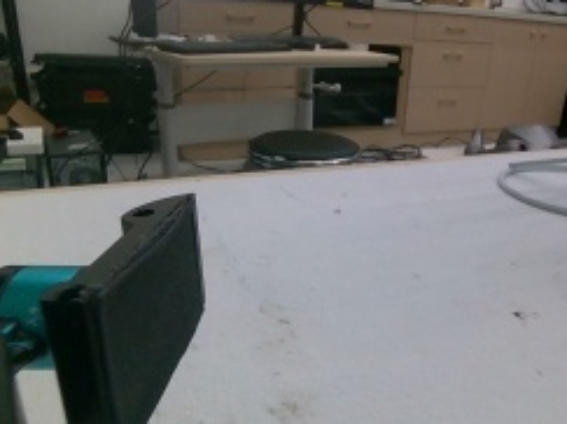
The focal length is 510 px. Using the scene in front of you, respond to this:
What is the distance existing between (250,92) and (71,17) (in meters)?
1.197

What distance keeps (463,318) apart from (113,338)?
21.8 cm

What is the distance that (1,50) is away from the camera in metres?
2.549

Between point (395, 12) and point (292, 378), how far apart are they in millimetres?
2275

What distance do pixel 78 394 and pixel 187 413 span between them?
0.131 metres

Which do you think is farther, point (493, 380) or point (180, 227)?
point (493, 380)

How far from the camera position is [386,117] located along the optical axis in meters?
2.424

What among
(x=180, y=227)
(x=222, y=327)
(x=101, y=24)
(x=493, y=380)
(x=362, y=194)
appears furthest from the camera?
(x=101, y=24)

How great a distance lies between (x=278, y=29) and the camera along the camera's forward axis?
2007 mm

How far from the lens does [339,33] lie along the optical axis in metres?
2.151

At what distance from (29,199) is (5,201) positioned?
15mm

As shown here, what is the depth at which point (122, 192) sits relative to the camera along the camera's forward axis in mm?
410

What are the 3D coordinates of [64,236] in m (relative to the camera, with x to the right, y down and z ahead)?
(-0.135, 0.015, 0.334)

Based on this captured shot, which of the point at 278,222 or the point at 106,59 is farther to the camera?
the point at 106,59

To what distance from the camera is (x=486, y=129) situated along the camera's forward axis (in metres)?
2.602

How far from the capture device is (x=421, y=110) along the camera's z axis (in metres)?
2.428

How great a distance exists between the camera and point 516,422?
183 millimetres

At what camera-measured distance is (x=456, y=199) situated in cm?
41.7

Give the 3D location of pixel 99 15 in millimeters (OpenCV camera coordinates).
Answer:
(-920, -998, 2657)

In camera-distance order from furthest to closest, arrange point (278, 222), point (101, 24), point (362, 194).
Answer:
1. point (101, 24)
2. point (362, 194)
3. point (278, 222)

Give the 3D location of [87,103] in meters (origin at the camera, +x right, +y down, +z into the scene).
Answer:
(-0.848, -0.477, 2.321)

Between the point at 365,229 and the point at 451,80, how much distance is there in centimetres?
231.3
